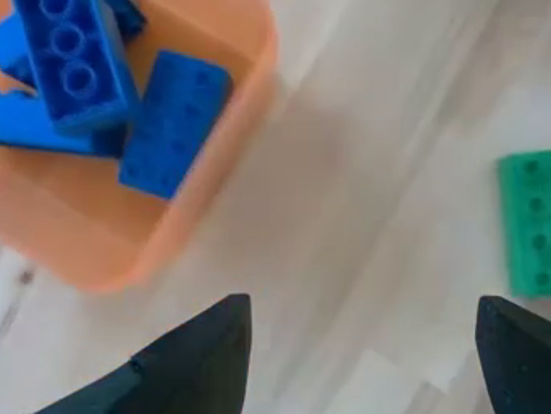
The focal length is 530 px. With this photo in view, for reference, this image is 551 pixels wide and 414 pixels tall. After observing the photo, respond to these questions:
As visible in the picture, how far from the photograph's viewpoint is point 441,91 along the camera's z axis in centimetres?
24.5

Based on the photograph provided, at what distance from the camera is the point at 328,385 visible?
0.807 ft

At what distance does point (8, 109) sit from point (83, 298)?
9.3 cm

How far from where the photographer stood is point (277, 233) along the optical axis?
0.253 meters

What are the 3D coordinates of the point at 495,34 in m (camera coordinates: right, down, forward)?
(0.105, -0.082, 0.243)

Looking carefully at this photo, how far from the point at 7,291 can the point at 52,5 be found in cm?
13.9

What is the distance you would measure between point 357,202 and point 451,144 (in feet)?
0.172

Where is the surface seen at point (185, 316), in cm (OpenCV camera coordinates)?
(-4.3, 5.3, 25.7)

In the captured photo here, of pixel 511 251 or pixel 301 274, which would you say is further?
pixel 301 274

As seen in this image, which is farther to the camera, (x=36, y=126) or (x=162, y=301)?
(x=162, y=301)

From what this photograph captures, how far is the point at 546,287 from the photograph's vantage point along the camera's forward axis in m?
0.212

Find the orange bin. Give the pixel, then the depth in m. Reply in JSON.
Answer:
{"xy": [109, 232], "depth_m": 0.262}

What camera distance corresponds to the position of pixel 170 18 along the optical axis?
264 millimetres

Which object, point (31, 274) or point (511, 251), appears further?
point (31, 274)

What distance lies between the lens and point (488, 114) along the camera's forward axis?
9.51 inches

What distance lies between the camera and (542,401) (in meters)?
0.078

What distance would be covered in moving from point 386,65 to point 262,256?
0.109 meters

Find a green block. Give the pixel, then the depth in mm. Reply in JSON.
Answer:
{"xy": [548, 222], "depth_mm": 215}

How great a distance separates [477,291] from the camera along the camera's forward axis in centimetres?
23.8
